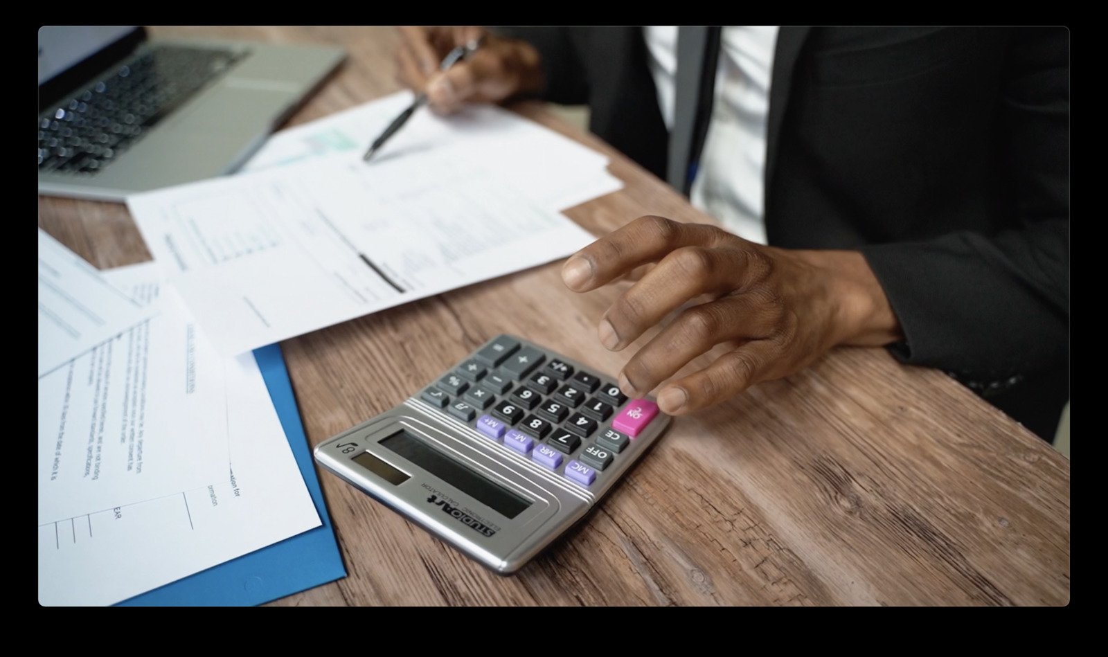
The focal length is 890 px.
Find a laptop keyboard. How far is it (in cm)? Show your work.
Pixel: (123, 108)
Endpoints: (39, 160), (227, 50)
Size in the image = √((227 - 39)² + (160 - 50)²) = 218 px
Physical size ≈ 18.3 cm
Distance from the camera = focal length · physical size / size in the image = 890 · 18.3 / 218 = 74.7 cm
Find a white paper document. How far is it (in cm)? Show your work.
Pixel: (341, 241)
Endpoints: (154, 257), (579, 227)
Size in the image = √((579 - 154)² + (257 - 227)²) = 426 px
Physical size ≈ 28.0 cm
Distance from the camera = focal length · physical size / size in the image = 890 · 28.0 / 426 = 58.5 cm
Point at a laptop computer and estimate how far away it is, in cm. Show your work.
Pixel: (161, 105)
Endpoints: (39, 125), (343, 59)
Size in the image = √((343 - 39)² + (125 - 59)²) = 311 px
Physical size ≈ 26.0 cm
Distance from the camera = focal length · physical size / size in the image = 890 · 26.0 / 311 = 74.4 cm
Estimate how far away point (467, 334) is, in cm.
51.7
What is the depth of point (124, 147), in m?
0.698
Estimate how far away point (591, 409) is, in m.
0.447
